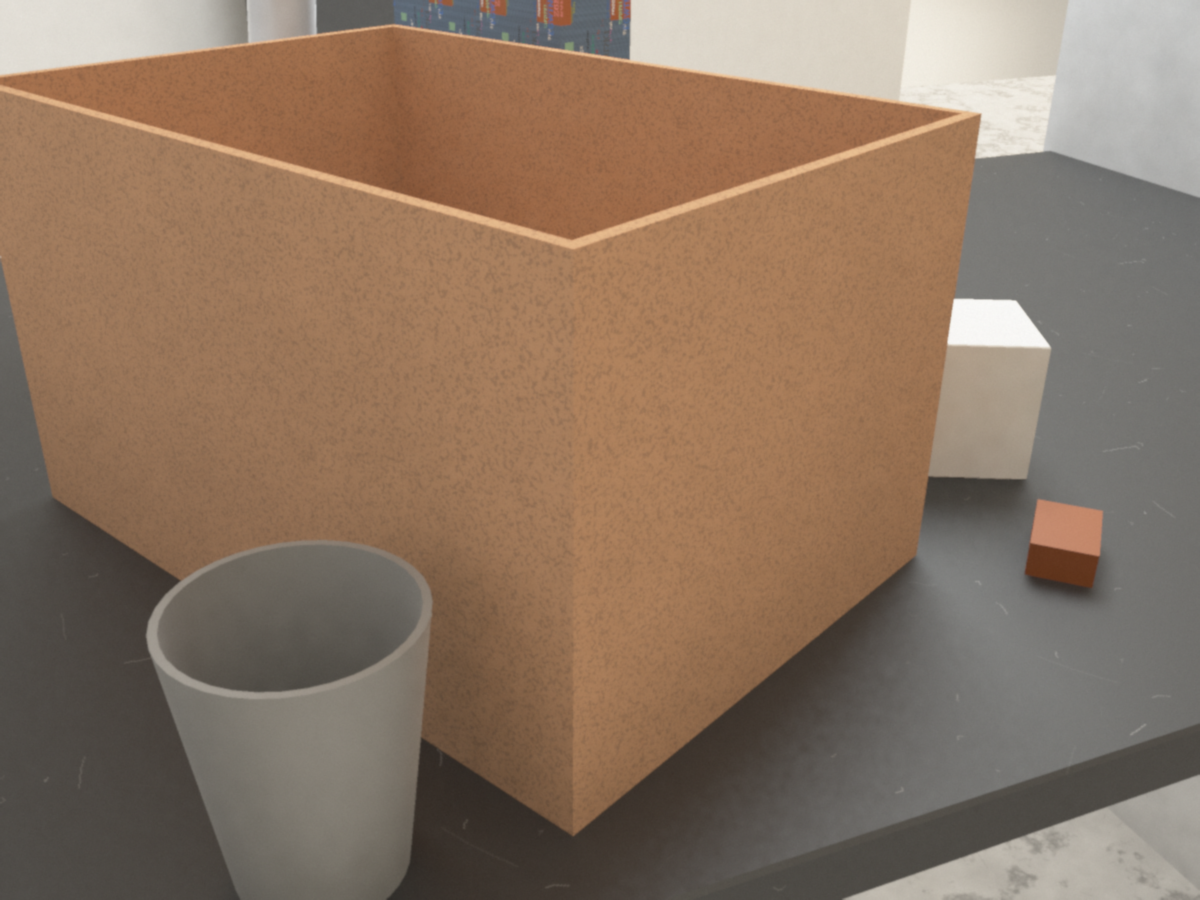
What's the distance from my viewpoint to the cup @ (312, 751)? Approx. 36.0cm
What's the distance from my viewpoint to the block @ (1064, 543)? Approx. 59.6cm
What's the distance from my viewpoint to point (162, 117)? Approx. 64.0cm
What's the distance from my viewpoint to point (1122, 129)? Approx. 132.4cm
What's the distance from my viewpoint to point (954, 583)? Approx. 59.7cm
What's the distance from my viewpoint to point (1039, 261)? Approx. 105.2cm
